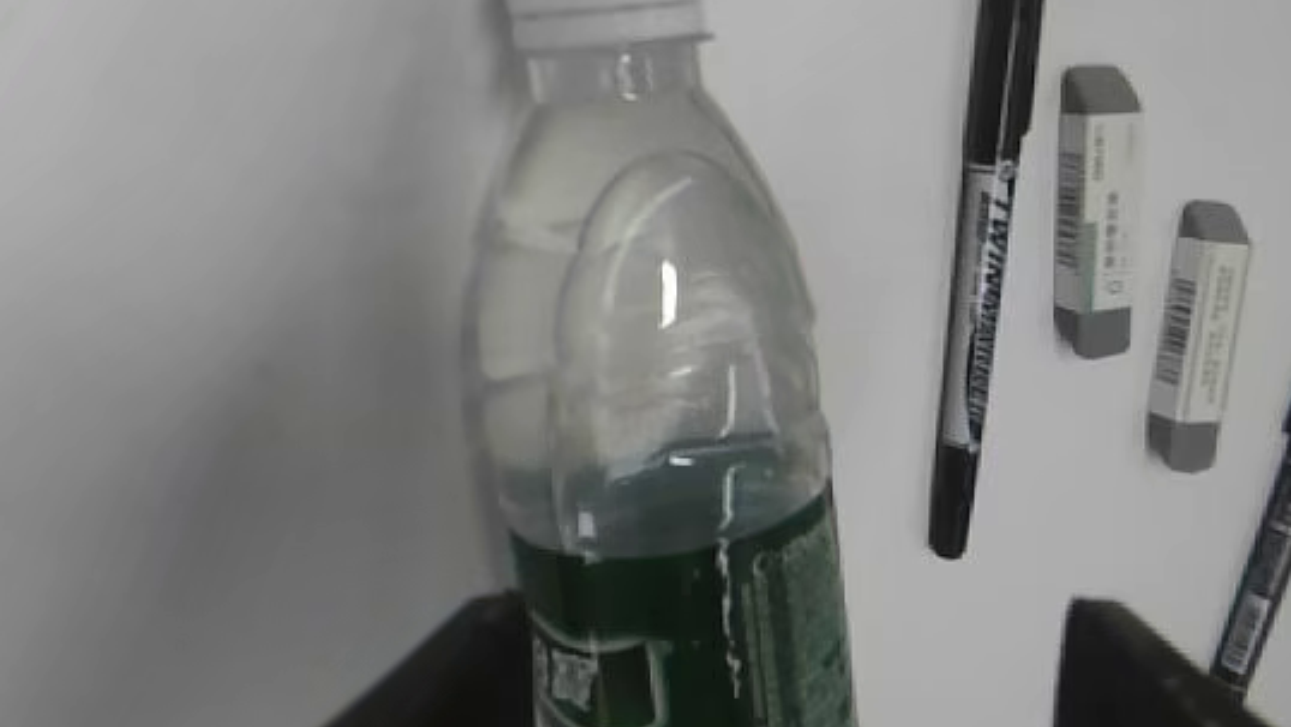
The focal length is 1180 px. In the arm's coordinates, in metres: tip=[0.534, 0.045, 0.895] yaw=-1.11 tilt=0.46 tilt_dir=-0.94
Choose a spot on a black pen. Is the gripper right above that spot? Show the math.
Black pen: pixel (1004, 61)
Going straight down, the gripper lands at: (560, 430)
Error right in the picture: about 0.108 m
Error up in the picture: about 0.056 m
Picture right, in the arm's axes = (cos(yaw), sin(yaw)) = (cos(-1.11), sin(-1.11)) = (0.445, -0.896)
Picture up, in the arm's axes = (-sin(yaw), cos(yaw)) = (0.896, 0.445)
Move = error right * picture right + error up * picture up = 0.108 * (0.445, -0.896) + 0.056 * (0.896, 0.445) = (0.098, -0.072) m
Goal = tip + move = (0.534, 0.045) + (0.098, -0.072) = (0.632, -0.027) m
Length of the move = sqrt(0.098^2 + (-0.072)^2) = 0.122 m
Lined up (within 0.02 m)? 0.122 >= 0.02, so no
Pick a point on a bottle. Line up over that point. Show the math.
Bottle: pixel (649, 387)
Going straight down, the gripper lands at: (560, 430)
Error right in the picture: about 0.013 m
Error up in the picture: about 0.008 m
Picture right, in the arm's axes = (cos(yaw), sin(yaw)) = (cos(-1.11), sin(-1.11)) = (0.445, -0.896)
Picture up, in the arm's axes = (-sin(yaw), cos(yaw)) = (0.896, 0.445)
Move = error right * picture right + error up * picture up = 0.013 * (0.445, -0.896) + 0.008 * (0.896, 0.445) = (0.013, -0.008) m
Goal = tip + move = (0.534, 0.045) + (0.013, -0.008) = (0.547, 0.037) m
Length of the move = sqrt(0.013^2 + (-0.008)^2) = 0.015 m
Already lined up (within 0.02 m)? 0.015 < 0.02, so yes
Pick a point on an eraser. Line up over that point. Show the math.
Eraser: pixel (1095, 157)
Going straight down, the gripper lands at: (560, 430)
Error right in the picture: about 0.131 m
Error up in the picture: about 0.035 m
Picture right, in the arm's axes = (cos(yaw), sin(yaw)) = (cos(-1.11), sin(-1.11)) = (0.445, -0.896)
Picture up, in the arm's axes = (-sin(yaw), cos(yaw)) = (0.896, 0.445)
Move = error right * picture right + error up * picture up = 0.131 * (0.445, -0.896) + 0.035 * (0.896, 0.445) = (0.090, -0.102) m
Goal = tip + move = (0.534, 0.045) + (0.090, -0.102) = (0.624, -0.057) m
Length of the move = sqrt(0.090^2 + (-0.102)^2) = 0.136 m
Already lined up (within 0.02 m)? 0.136 >= 0.02, so no
